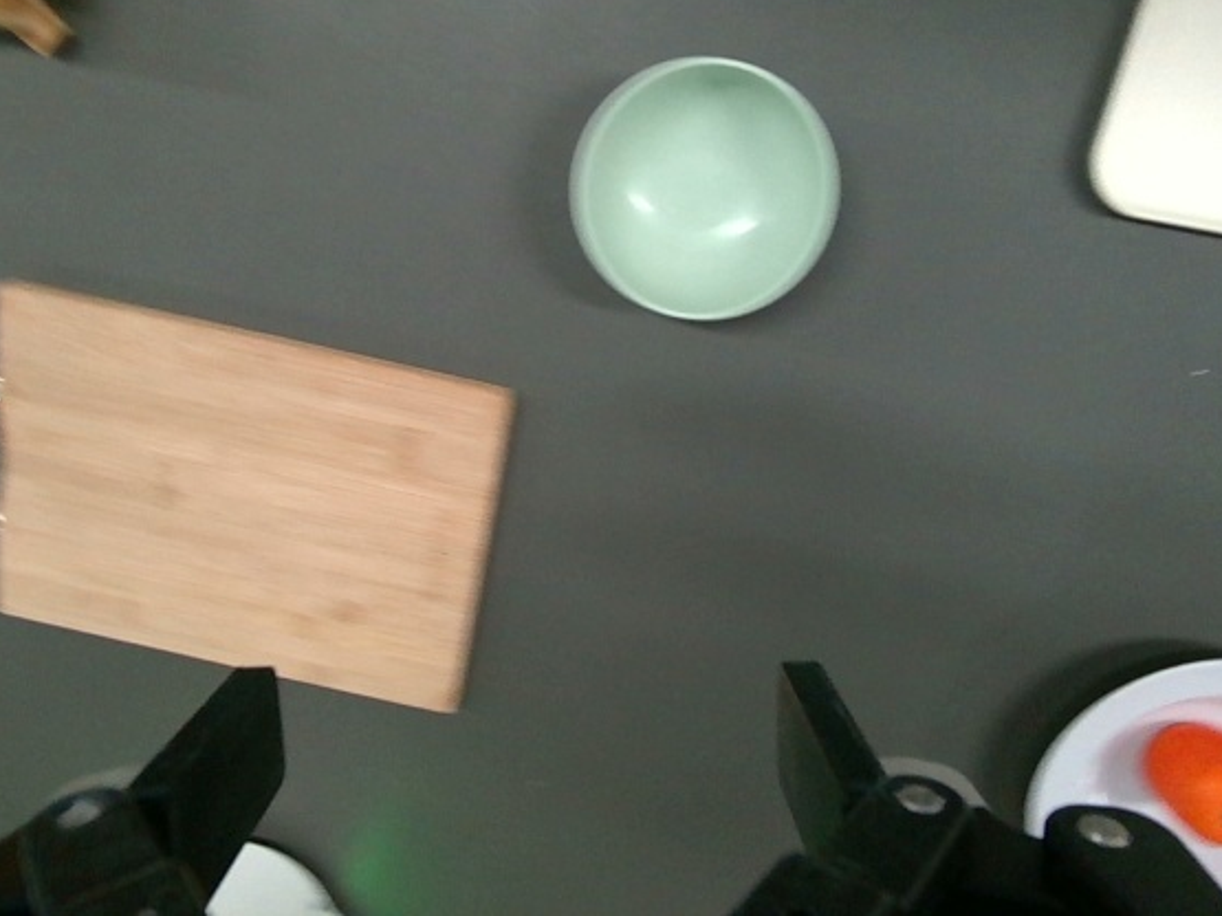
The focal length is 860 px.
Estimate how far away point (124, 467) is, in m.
0.565
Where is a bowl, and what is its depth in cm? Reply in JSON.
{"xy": [703, 177], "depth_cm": 49.3}
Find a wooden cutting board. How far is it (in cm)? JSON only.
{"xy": [223, 496], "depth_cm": 56.5}
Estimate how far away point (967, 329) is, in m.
0.514
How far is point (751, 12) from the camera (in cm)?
47.7
